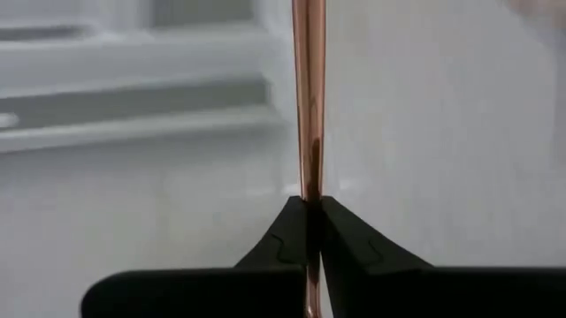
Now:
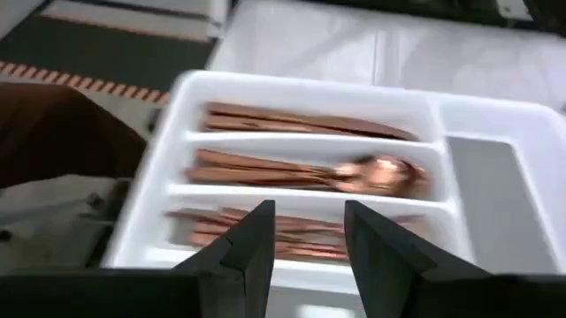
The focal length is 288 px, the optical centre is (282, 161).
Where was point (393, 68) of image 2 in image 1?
out of view
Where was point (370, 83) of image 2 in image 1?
out of view
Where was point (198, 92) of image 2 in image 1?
out of view
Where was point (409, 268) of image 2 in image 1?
on the gripper
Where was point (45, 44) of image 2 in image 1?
out of view
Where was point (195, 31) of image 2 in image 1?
out of view
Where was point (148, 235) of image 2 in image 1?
out of view
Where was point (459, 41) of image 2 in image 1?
out of view
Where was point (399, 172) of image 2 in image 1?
out of view
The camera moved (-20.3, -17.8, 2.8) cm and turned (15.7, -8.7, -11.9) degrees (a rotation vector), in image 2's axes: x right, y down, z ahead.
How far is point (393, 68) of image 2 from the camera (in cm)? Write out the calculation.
In image 1: out of view, so can't triangulate
Estimated depth ≈ 38.2 cm
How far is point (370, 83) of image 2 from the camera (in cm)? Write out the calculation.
In image 1: out of view, so can't triangulate
Estimated depth ≈ 36.7 cm
